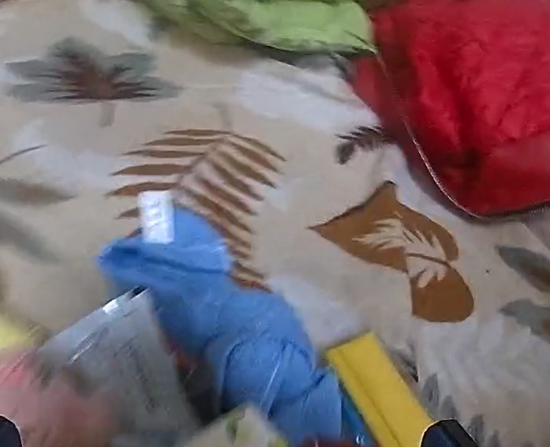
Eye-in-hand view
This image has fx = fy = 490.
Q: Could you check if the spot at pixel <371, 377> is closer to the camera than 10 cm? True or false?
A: false
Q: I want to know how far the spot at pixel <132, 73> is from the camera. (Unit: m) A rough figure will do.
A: 0.42 m from the camera.
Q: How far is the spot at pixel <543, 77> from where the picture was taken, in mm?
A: Close to 359 mm.
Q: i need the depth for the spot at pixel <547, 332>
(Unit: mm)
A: 337 mm, roughly.
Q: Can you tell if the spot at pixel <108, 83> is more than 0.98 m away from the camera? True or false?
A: false
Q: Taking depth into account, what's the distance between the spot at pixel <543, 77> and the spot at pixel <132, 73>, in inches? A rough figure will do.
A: The distance is about 14 in.
